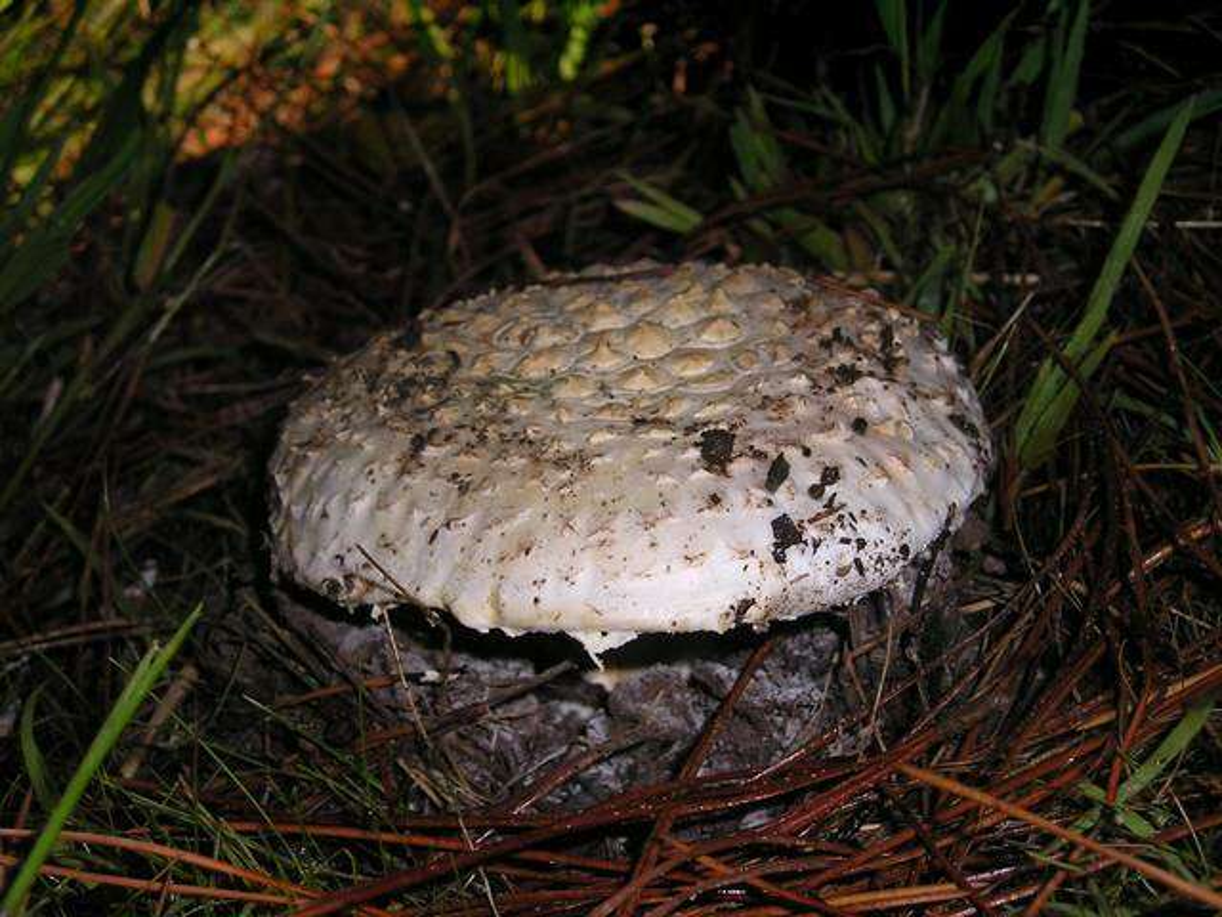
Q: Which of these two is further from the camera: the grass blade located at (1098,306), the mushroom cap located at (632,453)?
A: The grass blade.
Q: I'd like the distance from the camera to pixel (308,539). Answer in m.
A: 0.270 m.
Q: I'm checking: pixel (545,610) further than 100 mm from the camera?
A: Yes.
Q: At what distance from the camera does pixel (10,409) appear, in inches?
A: 14.5 in.
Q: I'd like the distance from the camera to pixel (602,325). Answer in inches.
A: 11.4 in.
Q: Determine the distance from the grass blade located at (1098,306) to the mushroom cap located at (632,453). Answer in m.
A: 0.112 m.
